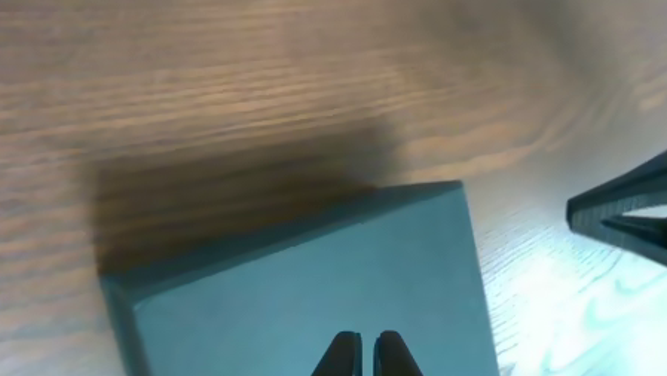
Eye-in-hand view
Q1. What's the camera-distance offset of pixel (290,21) beyond pixel (275,372)?
(A) 11 centimeters
(B) 5 centimeters
(C) 41 centimeters
(D) 21 centimeters
A1. A

Q2. Estimate the distance that separates pixel (275,372) and pixel (591,11).
(A) 27 centimeters
(B) 7 centimeters
(C) 56 centimeters
(D) 13 centimeters
A2. C

Q3. how far away is pixel (190,183) from the camera in this shot
(A) 60 centimeters
(B) 30 centimeters
(C) 251 centimeters
(D) 123 centimeters
A3. B

Q4. how far away is pixel (75,24) from pixel (290,21)
(A) 45 centimeters
(B) 25 centimeters
(C) 13 centimeters
A4. C

Q5. Give me the depth of pixel (410,135).
(A) 39 centimeters
(B) 158 centimeters
(C) 99 centimeters
(D) 62 centimeters
A5. A

Q6. How far is pixel (571,235) from pixel (410,135)?
(A) 74 centimeters
(B) 43 centimeters
(C) 25 centimeters
(D) 127 centimeters
A6. C

Q7. farther from camera: pixel (75,24) or pixel (591,11)?
(A) pixel (75,24)
(B) pixel (591,11)
A7. B

Q8. Estimate how far from the lens pixel (571,235) is.
(A) 112 centimeters
(B) 51 centimeters
A8. B

